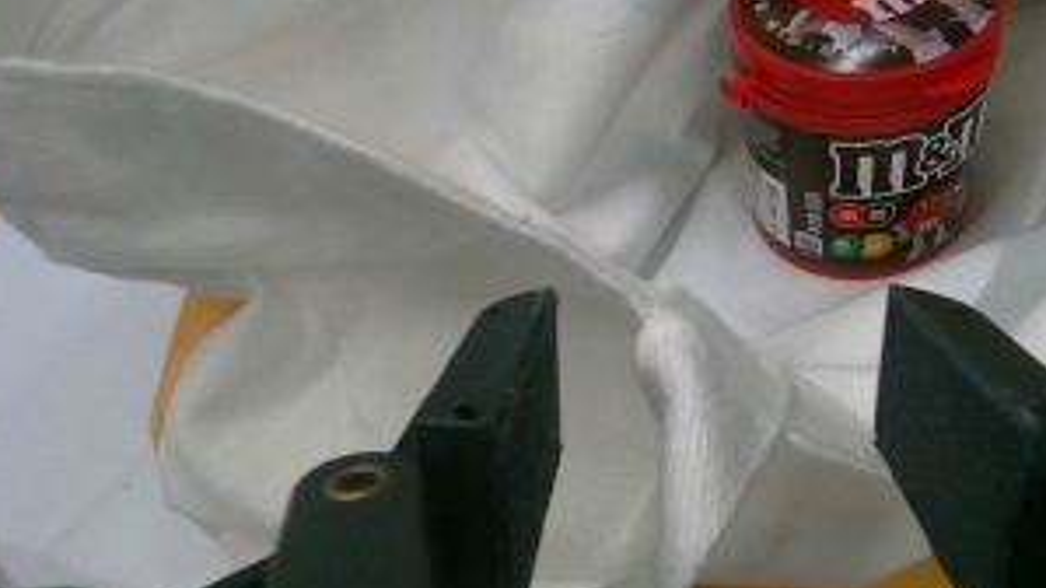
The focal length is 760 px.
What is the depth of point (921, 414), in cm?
9.0
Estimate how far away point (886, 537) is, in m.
0.151
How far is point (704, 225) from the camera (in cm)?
23.6
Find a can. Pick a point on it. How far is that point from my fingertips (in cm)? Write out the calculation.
Where the fingertips would meet: at (706, 354), depth: about 11.4 cm
Can: at (869, 1), depth: about 17.2 cm
Ahead = object depth - fingertip depth = 17.2 - 11.4 = 5.8 cm
Right of the fingertips: about 4.2 cm
Down from the fingertips: about -7.6 cm
Straight-line distance = sqrt(ahead^2 + right^2 + down^2) = sqrt(5.8^2 + 4.2^2 + (-7.6)^2) = 10.4 cm
